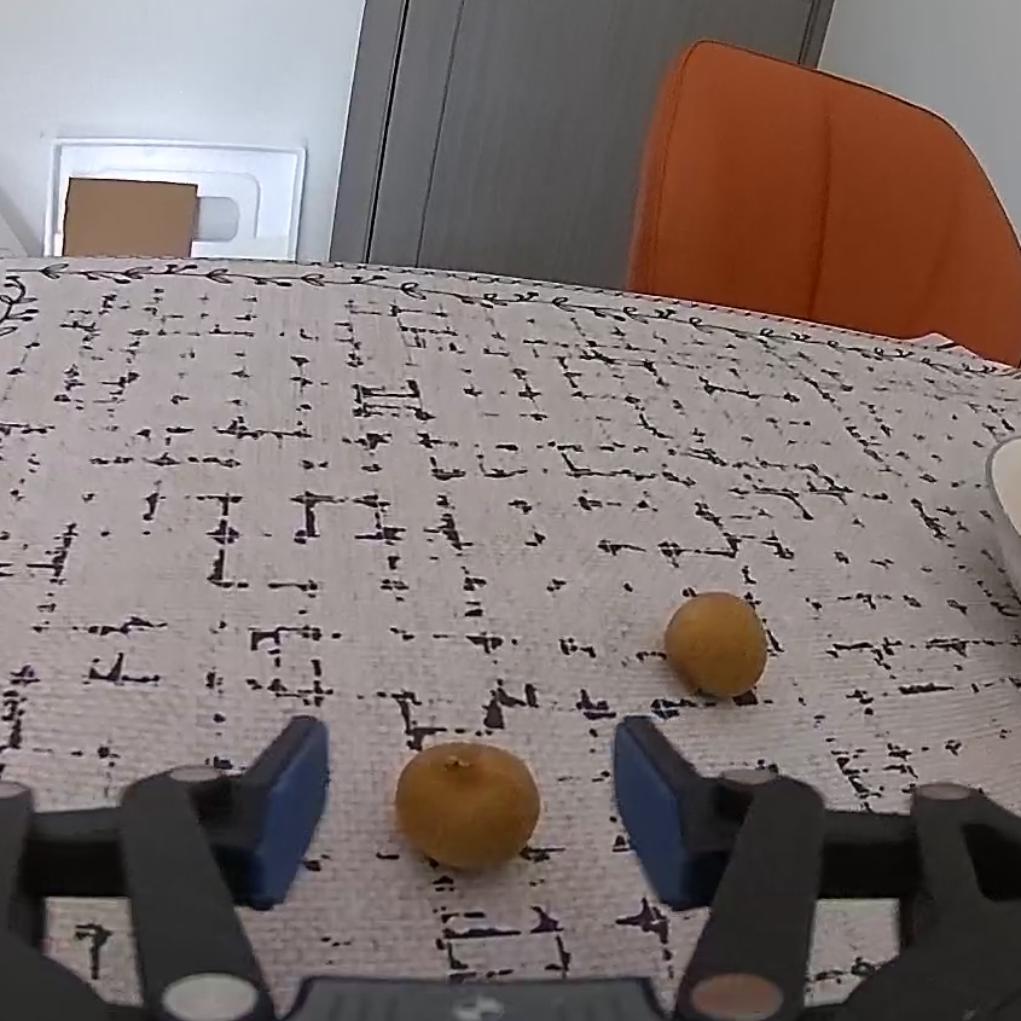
[request] I'm about to grab the small brownish-yellow fruit. How wide is it? Roughly is fine.
[reply] 29 millimetres.
[request] What's the z-distance of the small brownish-yellow fruit from the camera? Roughly is fine.
[reply] 164 millimetres.
[request] Camera-to-table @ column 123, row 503 range? Roughly is fine.
[reply] 248 millimetres.
[request] How much distance lies between the table @ column 123, row 503 and the small brownish-yellow fruit @ column 468, row 805, point to point? Roughly is fine.
[reply] 144 millimetres.
